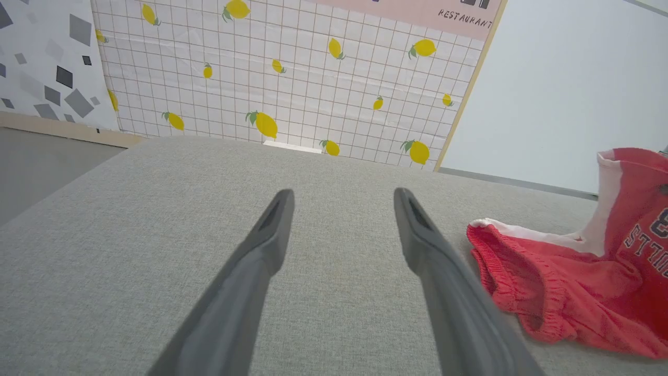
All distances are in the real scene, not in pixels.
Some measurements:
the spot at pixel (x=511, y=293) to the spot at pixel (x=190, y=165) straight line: 414 millimeters
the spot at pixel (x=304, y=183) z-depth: 363 millimeters
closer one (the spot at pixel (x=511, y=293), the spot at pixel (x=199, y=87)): The spot at pixel (x=511, y=293)
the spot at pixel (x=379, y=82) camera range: 867 millimeters
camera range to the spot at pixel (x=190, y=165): 368 millimeters
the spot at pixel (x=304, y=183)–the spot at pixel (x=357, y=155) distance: 658 millimeters
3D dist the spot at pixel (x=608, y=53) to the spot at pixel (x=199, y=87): 1542 millimeters
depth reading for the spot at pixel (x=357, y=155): 1000 millimeters
